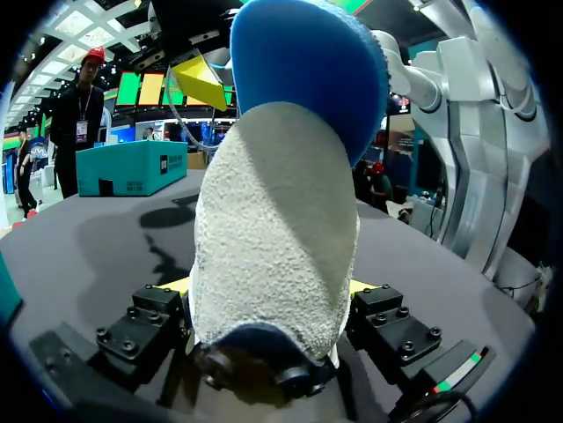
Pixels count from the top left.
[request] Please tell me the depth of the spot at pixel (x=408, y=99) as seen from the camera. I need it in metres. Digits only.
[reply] 0.403
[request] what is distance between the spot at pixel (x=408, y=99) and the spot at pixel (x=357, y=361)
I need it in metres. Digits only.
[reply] 0.674
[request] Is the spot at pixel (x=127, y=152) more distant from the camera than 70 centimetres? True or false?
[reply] false
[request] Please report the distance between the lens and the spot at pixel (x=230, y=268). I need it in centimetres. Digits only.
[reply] 5.1
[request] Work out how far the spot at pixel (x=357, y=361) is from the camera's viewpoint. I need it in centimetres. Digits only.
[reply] 8.2
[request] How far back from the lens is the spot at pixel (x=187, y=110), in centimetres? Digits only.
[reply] 415.4
